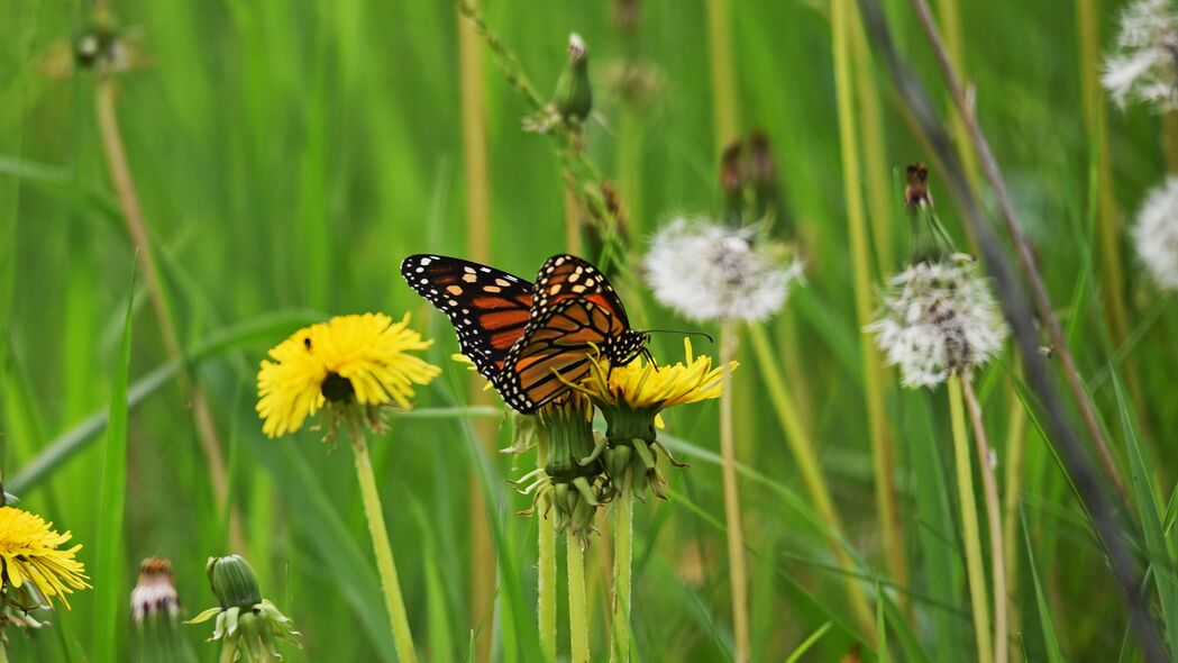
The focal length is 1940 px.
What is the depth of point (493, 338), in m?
0.44
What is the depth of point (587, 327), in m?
0.43
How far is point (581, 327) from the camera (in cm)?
42.9
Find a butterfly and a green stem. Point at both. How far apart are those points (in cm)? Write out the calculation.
Butterfly: at (528, 321), depth ≈ 43.6 cm
Green stem: at (731, 497), depth ≈ 43.5 cm
Difference in the image plane ≈ 6.0 cm
Depth difference = 43.6 − 43.5 = 0.1 cm
Total distance = √(difference in the image plane² + depth difference²) = √(6.0² + 0.1²) = 6.0 cm
